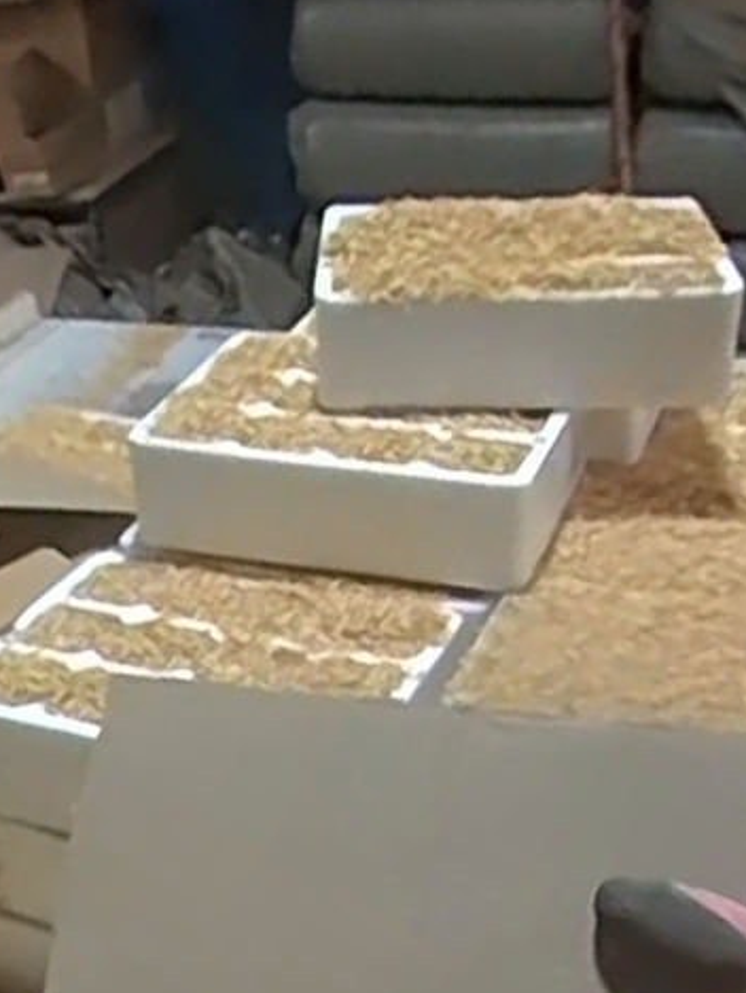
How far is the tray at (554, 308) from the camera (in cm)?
91.7
